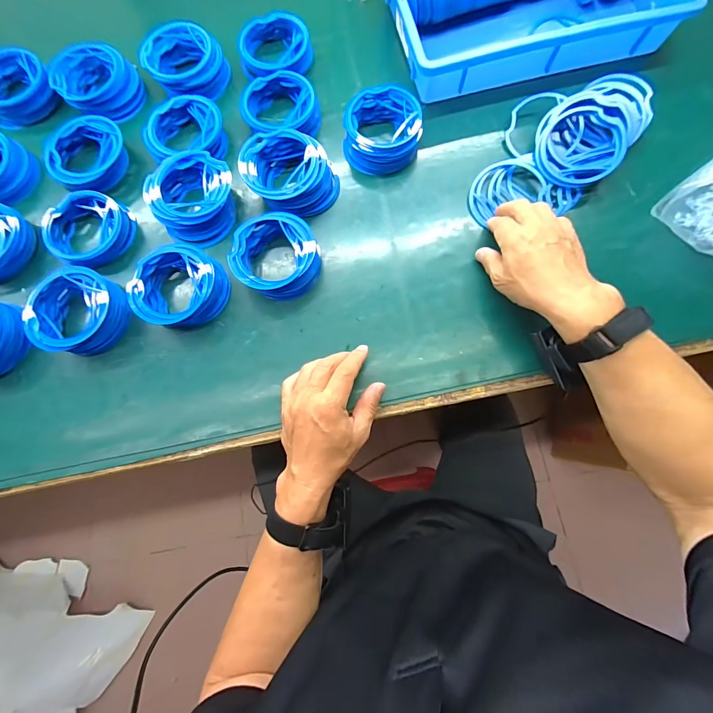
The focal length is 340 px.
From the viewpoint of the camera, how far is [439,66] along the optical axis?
0.417 m

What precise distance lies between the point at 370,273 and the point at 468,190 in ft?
0.557

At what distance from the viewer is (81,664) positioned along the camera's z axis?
36.40 inches

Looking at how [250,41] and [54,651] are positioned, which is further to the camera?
[54,651]

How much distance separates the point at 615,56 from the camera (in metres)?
0.457

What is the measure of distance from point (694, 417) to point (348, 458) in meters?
0.297

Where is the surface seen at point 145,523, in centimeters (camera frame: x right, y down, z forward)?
(-74.3, 58.7, 118.6)

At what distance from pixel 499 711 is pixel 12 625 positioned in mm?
1413

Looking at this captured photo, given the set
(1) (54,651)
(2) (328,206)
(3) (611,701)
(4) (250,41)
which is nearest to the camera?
(3) (611,701)

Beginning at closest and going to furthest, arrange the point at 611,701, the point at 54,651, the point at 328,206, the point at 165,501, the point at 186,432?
the point at 611,701 → the point at 186,432 → the point at 328,206 → the point at 54,651 → the point at 165,501

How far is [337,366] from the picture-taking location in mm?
356

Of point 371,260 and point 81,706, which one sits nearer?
point 371,260

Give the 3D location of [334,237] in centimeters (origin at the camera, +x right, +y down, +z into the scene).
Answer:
(-2.8, -15.4, 43.7)

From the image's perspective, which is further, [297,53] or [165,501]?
[165,501]

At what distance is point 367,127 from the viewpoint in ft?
1.557

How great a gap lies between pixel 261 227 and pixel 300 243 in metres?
0.058

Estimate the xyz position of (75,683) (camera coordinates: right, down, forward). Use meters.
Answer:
(-0.762, 0.884, 0.912)

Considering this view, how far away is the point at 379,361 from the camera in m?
0.397

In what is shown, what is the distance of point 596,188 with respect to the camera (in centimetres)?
43.7

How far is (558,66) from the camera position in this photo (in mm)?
449

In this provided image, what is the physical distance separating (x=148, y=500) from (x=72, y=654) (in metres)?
0.412

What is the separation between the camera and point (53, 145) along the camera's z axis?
441mm

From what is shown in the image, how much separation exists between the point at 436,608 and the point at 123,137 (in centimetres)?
66.9
